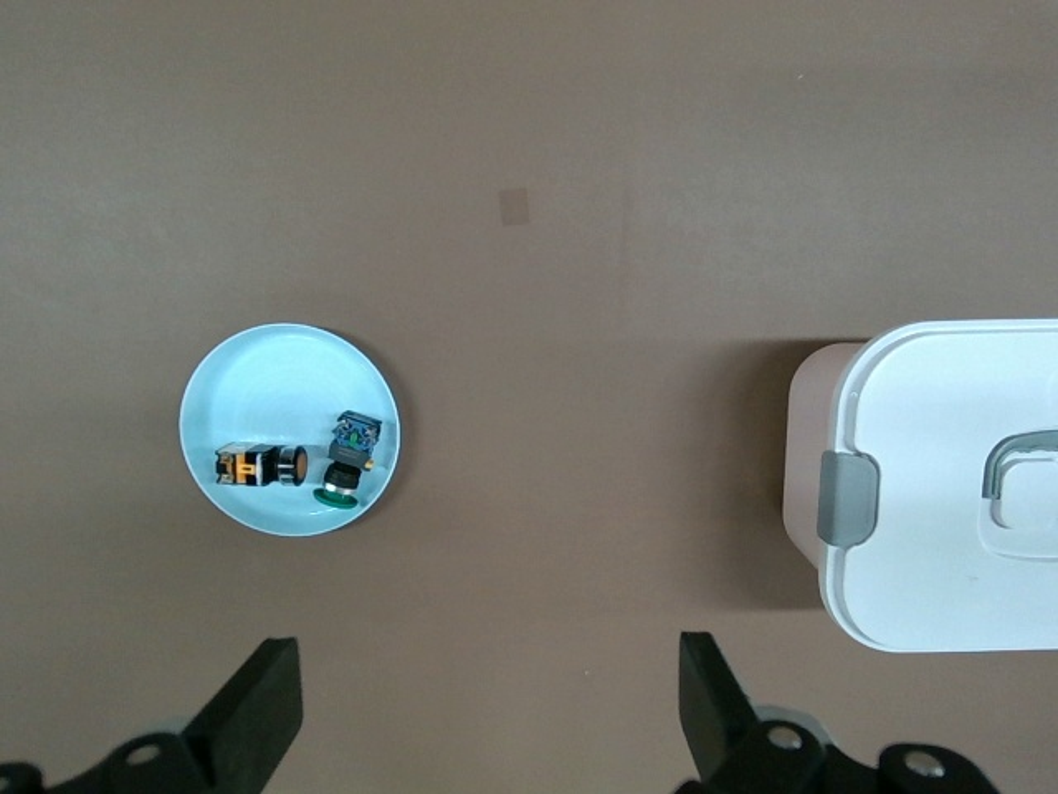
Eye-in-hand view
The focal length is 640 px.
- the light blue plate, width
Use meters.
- about 0.183 metres
